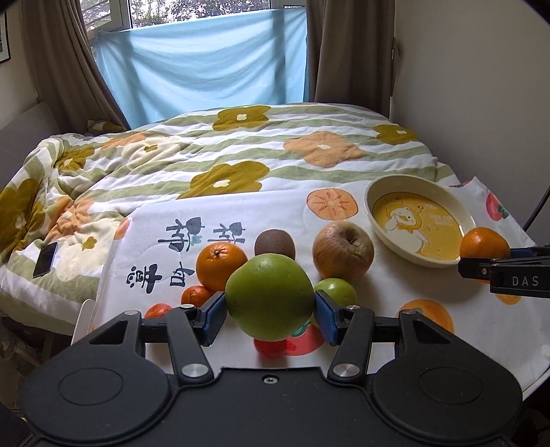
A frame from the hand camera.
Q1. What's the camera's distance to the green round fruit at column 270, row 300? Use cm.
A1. In this image, the depth of the green round fruit at column 270, row 300 is roughly 12.5 centimetres.

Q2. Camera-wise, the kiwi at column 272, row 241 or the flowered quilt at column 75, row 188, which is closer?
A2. Looking at the kiwi at column 272, row 241 and the flowered quilt at column 75, row 188, the camera sits closer to the kiwi.

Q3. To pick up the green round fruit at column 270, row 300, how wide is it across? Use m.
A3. Side to side, the width of the green round fruit at column 270, row 300 is about 0.046 metres.

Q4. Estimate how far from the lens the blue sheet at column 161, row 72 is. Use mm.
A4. Seen from the camera, the blue sheet at column 161, row 72 lies at a depth of 1203 millimetres.

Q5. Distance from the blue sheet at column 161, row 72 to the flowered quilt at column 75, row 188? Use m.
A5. From the flowered quilt at column 75, row 188 to the blue sheet at column 161, row 72 it is 0.911 metres.

